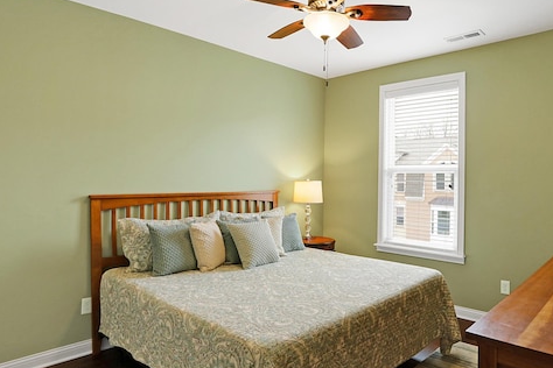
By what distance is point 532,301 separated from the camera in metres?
1.45

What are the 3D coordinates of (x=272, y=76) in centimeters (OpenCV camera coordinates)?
(-3, -122, 423)

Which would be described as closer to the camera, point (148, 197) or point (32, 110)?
point (32, 110)

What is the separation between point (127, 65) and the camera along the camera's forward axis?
319cm

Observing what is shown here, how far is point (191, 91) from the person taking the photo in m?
3.57

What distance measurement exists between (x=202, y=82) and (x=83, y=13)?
1.06 metres

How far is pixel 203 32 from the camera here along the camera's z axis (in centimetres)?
339

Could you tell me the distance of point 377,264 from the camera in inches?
118

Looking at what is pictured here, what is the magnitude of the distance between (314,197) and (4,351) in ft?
9.32

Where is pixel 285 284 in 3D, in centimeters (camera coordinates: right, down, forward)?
(7, 69, 256)

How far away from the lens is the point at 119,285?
8.91ft

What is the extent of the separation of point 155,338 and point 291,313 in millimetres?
847

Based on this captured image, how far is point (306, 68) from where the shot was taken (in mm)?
4393

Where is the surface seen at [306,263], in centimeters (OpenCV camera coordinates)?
(26, 67, 313)

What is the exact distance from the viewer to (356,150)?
4451 mm

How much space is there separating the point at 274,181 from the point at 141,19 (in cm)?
205

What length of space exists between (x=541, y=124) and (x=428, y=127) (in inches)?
41.8

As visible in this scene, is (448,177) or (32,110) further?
(448,177)

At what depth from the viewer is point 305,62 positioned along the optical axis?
4.17 m

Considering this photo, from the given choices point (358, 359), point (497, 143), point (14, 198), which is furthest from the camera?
point (497, 143)

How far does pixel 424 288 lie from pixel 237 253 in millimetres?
1488

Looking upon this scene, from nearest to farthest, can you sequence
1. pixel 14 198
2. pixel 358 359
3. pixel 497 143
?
pixel 358 359, pixel 14 198, pixel 497 143
